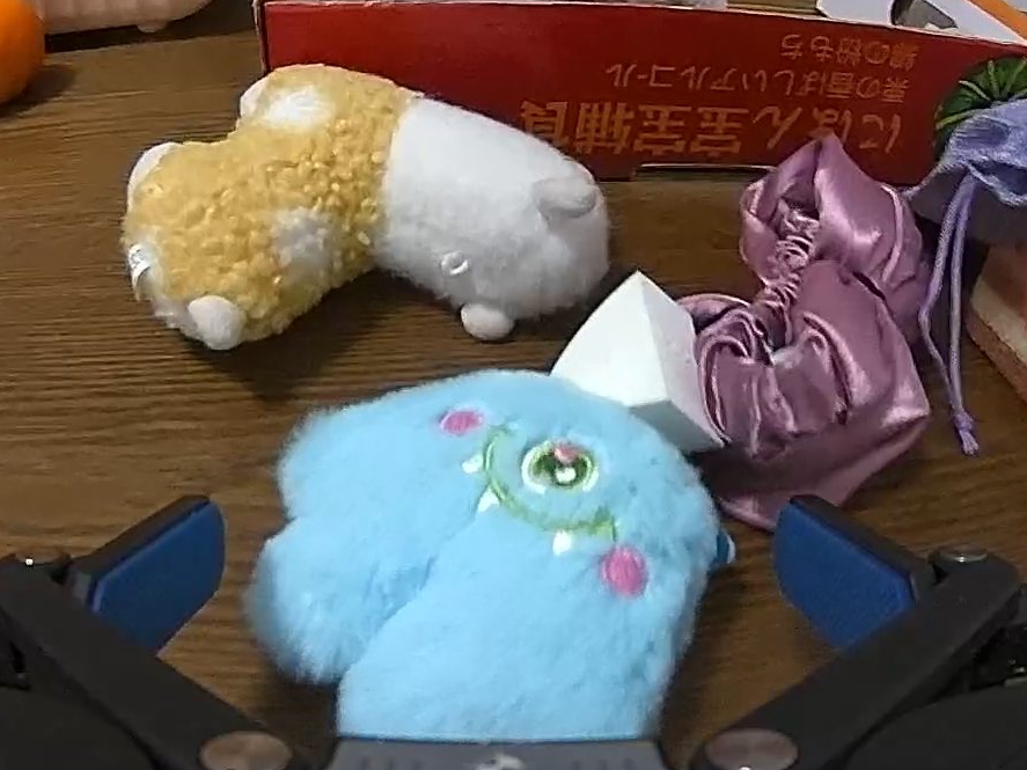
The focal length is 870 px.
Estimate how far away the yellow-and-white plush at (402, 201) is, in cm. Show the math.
Physical size ≈ 12.5 cm
Opposite edges: (127, 212), (601, 194)
Apparent size = √((601 - 127)² + (212 - 194)²) = 474 px
Distance from the camera = focal length · physical size / apparent size = 870 · 12.5 / 474 = 22.9 cm
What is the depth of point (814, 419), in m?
0.168
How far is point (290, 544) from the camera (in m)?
0.131
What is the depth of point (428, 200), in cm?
23.4
